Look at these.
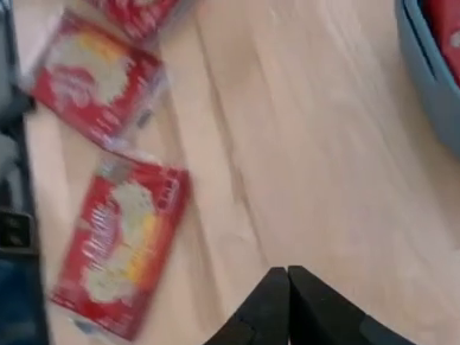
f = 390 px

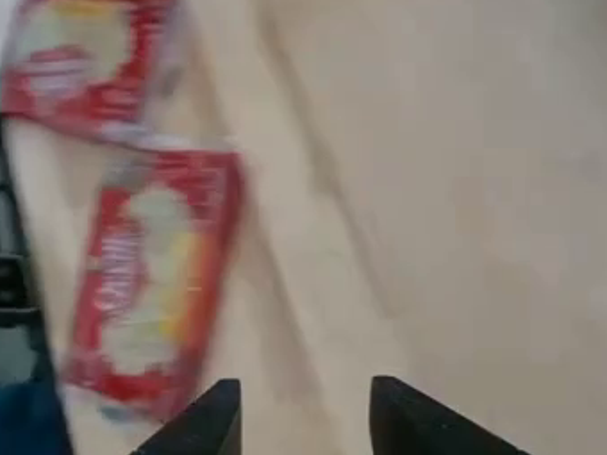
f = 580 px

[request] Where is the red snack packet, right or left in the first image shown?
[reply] left
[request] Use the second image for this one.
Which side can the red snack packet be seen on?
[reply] left
